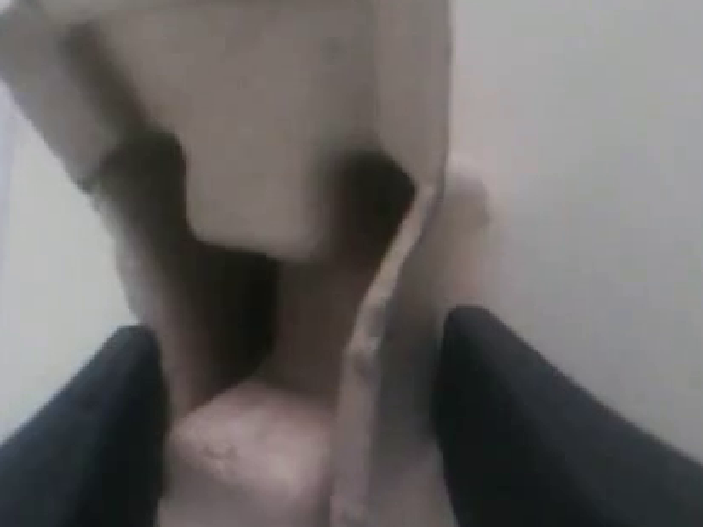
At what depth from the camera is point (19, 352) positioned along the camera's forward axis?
219 mm

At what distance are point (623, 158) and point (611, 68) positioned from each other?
13 mm

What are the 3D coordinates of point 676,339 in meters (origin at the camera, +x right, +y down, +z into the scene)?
(0.046, 0.011, 0.125)

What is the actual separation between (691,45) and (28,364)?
174 millimetres

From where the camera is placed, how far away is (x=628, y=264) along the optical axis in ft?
0.417

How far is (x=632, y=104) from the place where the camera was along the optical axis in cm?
12.3

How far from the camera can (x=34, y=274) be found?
211 millimetres

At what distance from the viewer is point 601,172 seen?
127 millimetres

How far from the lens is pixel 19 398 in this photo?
8.66 inches

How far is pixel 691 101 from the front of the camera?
119 mm

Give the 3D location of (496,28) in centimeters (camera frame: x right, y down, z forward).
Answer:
(2.3, -3.7, 13.3)

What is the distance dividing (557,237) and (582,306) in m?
0.011

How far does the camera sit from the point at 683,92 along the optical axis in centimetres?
11.9

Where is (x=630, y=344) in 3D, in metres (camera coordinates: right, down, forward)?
(0.041, 0.012, 0.128)

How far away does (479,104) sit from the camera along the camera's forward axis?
13.6cm
